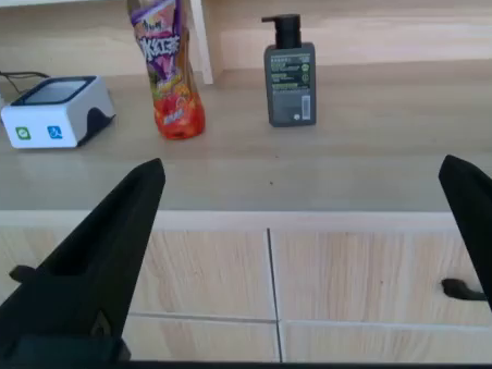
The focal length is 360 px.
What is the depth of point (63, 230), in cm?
35.4
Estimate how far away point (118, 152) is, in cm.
44.9
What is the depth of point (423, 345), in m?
0.403
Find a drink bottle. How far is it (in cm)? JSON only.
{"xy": [168, 63], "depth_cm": 40.8}
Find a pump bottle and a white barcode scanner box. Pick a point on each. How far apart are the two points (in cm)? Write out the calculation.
Pump bottle: pixel (288, 76), depth ≈ 43.2 cm
White barcode scanner box: pixel (52, 111), depth ≈ 43.9 cm
Gap across the image ≈ 29.3 cm
Depth gap = 43.9 − 43.2 = 0.7 cm
Straight-line distance = √(gap across the image² + depth gap²) = √(29.3² + 0.7²) = 29.3 cm
